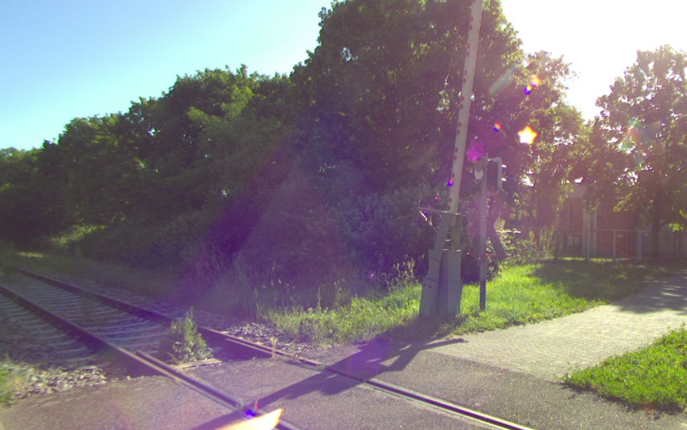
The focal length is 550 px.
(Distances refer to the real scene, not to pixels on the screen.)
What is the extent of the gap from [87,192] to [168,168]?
15.3 m

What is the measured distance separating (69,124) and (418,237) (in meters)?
63.4

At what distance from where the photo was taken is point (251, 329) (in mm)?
9484

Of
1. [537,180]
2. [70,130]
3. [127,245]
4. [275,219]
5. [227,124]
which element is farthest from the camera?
[70,130]

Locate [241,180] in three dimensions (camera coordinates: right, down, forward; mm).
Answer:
(-3563, -1159, 19836)

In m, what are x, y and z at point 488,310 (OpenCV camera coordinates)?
(2.64, 1.66, 9.66)

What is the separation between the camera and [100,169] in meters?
47.5

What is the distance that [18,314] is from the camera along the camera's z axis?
1217cm

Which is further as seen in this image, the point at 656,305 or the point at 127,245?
the point at 127,245

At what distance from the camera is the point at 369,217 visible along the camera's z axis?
17.2 meters

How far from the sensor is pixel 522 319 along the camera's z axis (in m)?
9.15

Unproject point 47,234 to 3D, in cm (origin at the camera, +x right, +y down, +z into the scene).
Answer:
(-2982, 200, 5838)

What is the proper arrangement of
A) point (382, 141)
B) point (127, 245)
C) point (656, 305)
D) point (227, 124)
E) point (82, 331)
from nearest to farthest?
point (82, 331), point (656, 305), point (382, 141), point (227, 124), point (127, 245)

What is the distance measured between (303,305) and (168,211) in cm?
2462

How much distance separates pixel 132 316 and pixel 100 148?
40807mm

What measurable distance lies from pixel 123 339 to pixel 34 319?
319 centimetres

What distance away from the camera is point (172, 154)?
134 feet

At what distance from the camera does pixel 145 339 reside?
9110mm

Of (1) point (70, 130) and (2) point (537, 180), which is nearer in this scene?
(2) point (537, 180)

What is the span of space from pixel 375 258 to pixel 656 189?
23.1 metres

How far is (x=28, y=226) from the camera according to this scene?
190 ft

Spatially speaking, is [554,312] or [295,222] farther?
[295,222]

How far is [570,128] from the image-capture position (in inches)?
1530
